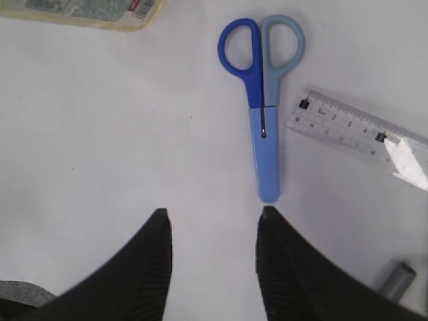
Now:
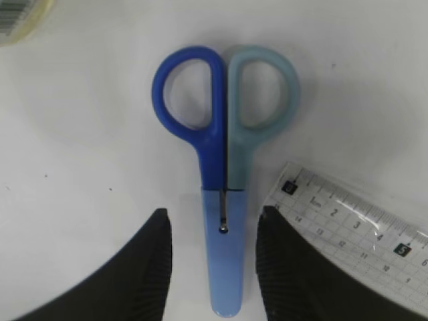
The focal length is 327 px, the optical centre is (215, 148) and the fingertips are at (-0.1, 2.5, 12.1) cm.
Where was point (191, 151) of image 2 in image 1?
[241, 84]
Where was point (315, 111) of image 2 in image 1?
[315, 51]
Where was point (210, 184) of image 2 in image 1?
[254, 104]
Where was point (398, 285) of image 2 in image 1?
[381, 164]
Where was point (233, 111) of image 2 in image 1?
[265, 55]
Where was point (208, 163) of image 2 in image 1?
[252, 90]
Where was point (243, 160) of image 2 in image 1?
[273, 86]
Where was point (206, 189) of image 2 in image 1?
[251, 108]
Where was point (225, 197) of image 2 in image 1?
[263, 112]
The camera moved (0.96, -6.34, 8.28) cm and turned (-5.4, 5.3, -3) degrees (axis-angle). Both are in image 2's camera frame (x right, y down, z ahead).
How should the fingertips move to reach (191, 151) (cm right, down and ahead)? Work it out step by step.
In image 1: (241, 84)
Lens distortion: small
Corrected for the turn = (241, 84) rotated by (5.4, -5.3, 3) degrees = (215, 52)
Disparity in y = 52 - 151 = -99 px
Pixels from centre = 52 - 148 = -96 px
Depth = (focal length * move down - pixels from centre * move ahead) / disparity = (327 * (-6.34) - (-96) * 8.28) / (-99) = (-2073.18 - (-794.88)) / (-99) = -1278.3 / (-99) = 12.9 cm
Right of the camera = (x - centre x) * depth / focal length = (191 - 215) * 12.9 / 327 = -0.9 cm
Down from the camera = (y - centre y) * depth / focal length = (151 - 148) * 12.9 / 327 = 0.1 cm
From the fingertips = (right, down, depth) - fingertips = (-0.9, 0.1, 12.9) - (-0.1, 2.5, 12.1) = (-0.8, -2.4, 0.8) cm
Between the fingers? no
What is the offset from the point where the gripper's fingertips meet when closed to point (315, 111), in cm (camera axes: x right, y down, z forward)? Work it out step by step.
In image 1: (315, 51)
Lens distortion: small
Corrected for the turn = (315, 51) rotated by (5.4, -5.3, 3) degrees = (291, 24)
Disparity in y = 24 - 111 = -87 px
Pixels from centre = 24 - 148 = -124 px
Depth = (focal length * move down - pixels from centre * move ahead) / disparity = (327 * (-6.34) - (-124) * 8.28) / (-87) = (-2073.18 - (-1026.72)) / (-87) = -1046.46 / (-87) = 12.0 cm
Right of the camera = (x - centre x) * depth / focal length = (315 - 215) * 12.0 / 327 = 3.7 cm
Down from the camera = (y - centre y) * depth / focal length = (111 - 148) * 12.0 / 327 = -1.4 cm
From the fingertips = (right, down, depth) - fingertips = (3.7, -1.4, 12.0) - (-0.1, 2.5, 12.1) = (3.8, -3.9, -0.1) cm
Between the fingers? no
